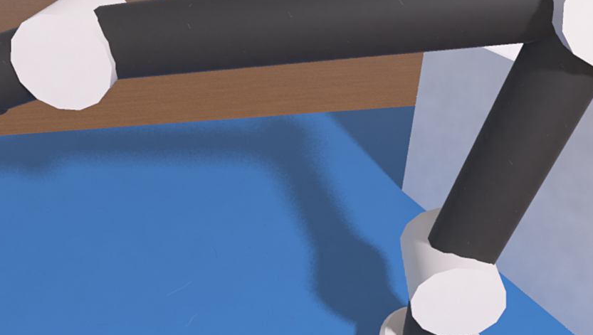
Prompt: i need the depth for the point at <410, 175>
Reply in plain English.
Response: About 715 millimetres.

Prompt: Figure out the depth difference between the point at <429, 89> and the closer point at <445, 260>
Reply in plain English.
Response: About 247 millimetres.

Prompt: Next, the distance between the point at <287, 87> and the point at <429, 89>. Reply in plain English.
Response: That's roughly 2088 millimetres.

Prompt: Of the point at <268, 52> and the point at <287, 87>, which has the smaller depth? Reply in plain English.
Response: The point at <268, 52> is nearer the lens.

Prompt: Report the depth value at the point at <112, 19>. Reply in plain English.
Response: 374 millimetres or so.

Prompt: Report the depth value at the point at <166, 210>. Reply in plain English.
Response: Its depth is about 680 millimetres.

